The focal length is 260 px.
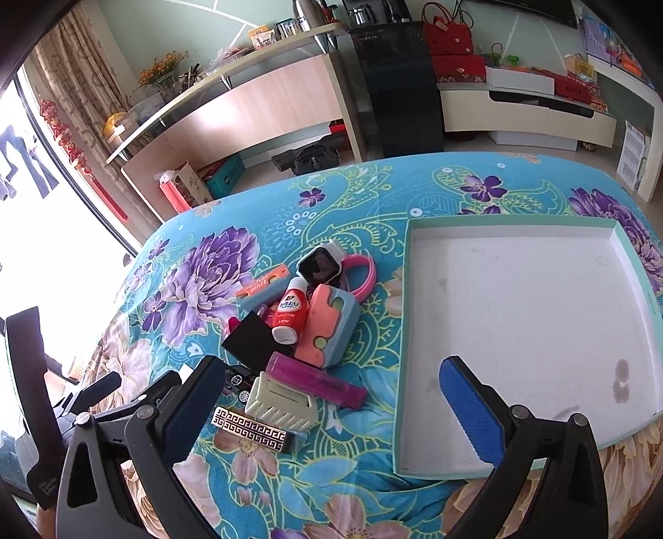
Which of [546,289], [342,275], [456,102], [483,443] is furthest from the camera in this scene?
[456,102]

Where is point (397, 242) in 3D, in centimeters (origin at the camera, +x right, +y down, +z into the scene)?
(7.5, -4.7, 27.3)

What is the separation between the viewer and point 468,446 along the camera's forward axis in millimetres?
138

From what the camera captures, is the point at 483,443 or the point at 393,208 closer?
the point at 483,443

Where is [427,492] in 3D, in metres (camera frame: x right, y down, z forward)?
(0.070, 0.149, 0.127)

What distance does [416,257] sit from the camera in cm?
24.9

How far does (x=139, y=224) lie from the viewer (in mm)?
1225

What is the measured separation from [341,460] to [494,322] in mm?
169

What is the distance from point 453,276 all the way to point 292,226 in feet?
0.707

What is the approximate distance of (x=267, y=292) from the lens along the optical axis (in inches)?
10.14

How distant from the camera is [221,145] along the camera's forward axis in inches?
51.98

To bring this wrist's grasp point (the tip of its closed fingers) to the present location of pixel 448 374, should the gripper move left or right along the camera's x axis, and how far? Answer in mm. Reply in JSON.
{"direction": "right", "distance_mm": 50}

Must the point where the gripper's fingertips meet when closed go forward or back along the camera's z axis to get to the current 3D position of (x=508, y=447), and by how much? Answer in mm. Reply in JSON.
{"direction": "back", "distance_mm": 82}

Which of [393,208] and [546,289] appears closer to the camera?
[546,289]

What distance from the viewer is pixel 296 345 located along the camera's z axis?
0.697 ft

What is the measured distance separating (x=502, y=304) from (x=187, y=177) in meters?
1.536

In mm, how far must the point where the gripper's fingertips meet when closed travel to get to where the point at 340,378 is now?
89

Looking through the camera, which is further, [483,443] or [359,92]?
[359,92]

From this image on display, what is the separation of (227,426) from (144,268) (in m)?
0.415

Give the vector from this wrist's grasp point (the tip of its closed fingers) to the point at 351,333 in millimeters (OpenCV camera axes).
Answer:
(17, 4, 84)

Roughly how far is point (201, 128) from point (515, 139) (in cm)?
183.9

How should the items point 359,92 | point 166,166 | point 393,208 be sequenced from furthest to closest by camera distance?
1. point 166,166
2. point 359,92
3. point 393,208

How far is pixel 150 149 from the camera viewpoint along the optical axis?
110.7 centimetres

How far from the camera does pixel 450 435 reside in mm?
148

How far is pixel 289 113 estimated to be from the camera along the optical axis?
115.2 centimetres

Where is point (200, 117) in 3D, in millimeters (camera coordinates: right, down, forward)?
(-785, -1012, 1144)

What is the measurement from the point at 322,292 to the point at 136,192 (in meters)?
1.543
